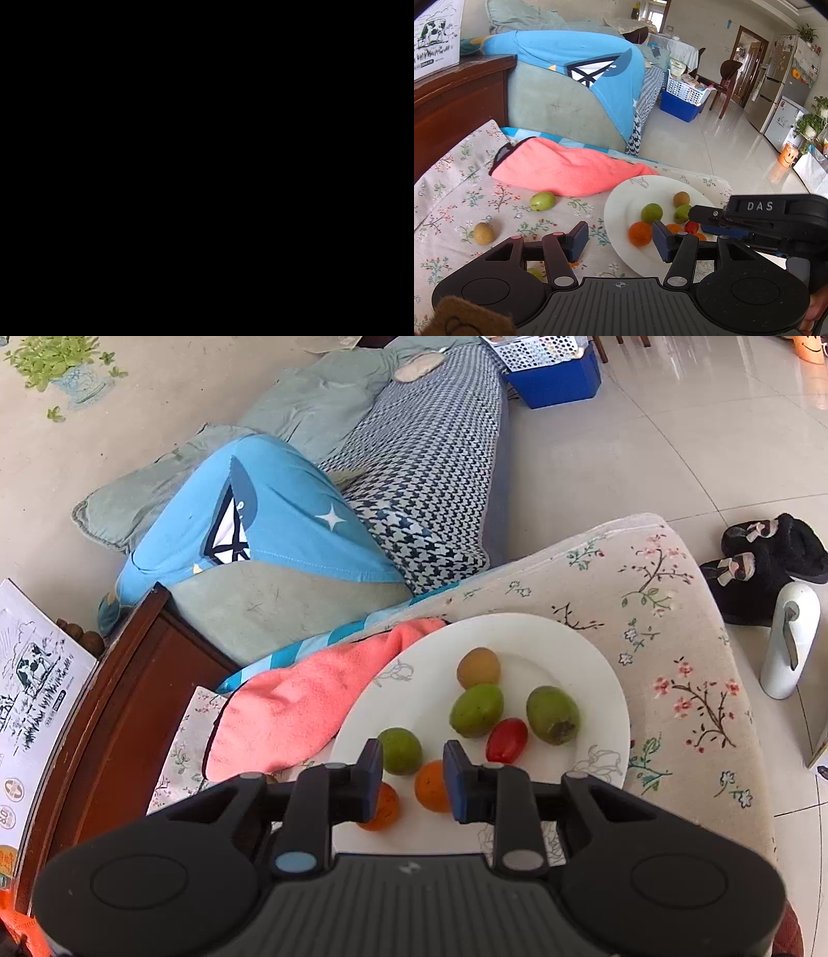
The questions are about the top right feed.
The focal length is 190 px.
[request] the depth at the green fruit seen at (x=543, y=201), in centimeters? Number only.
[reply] 24.6
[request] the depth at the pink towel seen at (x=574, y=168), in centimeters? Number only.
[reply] 30.4
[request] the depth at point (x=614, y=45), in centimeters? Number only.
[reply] 30.3
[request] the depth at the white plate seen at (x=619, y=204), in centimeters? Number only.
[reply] 28.1
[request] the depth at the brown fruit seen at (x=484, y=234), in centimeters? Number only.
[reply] 18.1
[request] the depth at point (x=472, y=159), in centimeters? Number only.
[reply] 27.9
